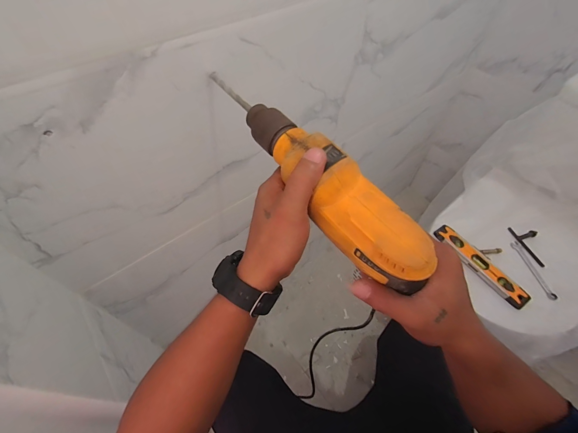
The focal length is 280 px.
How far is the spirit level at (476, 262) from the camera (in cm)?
63.8
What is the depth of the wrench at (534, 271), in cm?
63.8
